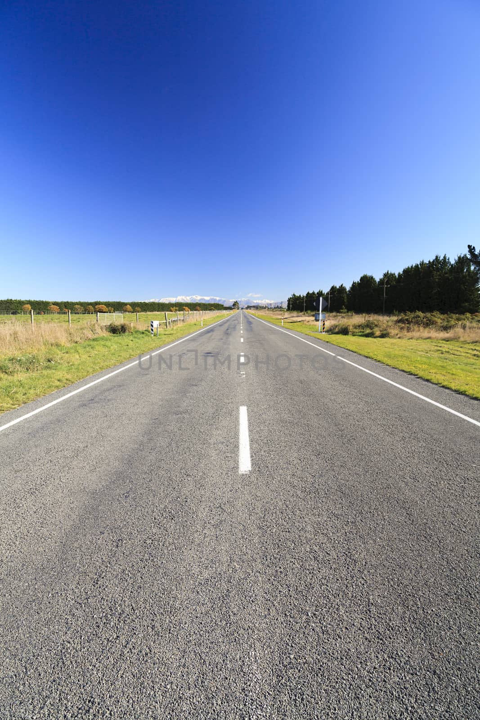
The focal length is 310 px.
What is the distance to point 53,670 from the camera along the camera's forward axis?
5.48 feet

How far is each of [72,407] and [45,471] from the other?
8.89ft

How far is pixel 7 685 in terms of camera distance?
1.63m

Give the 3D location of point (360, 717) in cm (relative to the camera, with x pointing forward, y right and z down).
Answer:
(147, 58, 171)

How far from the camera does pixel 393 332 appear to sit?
22.9 meters

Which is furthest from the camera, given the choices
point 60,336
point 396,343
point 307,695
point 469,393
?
point 396,343

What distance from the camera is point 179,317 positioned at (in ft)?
145

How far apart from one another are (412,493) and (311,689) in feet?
7.43

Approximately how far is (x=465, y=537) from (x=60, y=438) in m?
5.19

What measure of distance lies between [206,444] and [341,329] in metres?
23.7

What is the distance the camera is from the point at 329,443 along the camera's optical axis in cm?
450

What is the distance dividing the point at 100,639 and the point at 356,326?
89.5 ft

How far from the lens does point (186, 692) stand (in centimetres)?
156

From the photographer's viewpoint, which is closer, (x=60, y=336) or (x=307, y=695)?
(x=307, y=695)

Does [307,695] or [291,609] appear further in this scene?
[291,609]

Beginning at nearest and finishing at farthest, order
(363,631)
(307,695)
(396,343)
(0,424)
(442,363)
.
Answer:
(307,695) < (363,631) < (0,424) < (442,363) < (396,343)

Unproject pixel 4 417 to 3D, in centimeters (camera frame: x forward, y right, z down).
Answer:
(579, -441, 108)

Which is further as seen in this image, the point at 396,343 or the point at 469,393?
the point at 396,343

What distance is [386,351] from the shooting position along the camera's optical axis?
570 inches

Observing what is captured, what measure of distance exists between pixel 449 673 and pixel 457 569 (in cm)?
86

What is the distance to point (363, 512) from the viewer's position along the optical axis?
9.73 feet

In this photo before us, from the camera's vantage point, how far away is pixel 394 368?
10.7m

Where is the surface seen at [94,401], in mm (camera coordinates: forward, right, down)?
(6695, -3148, 892)
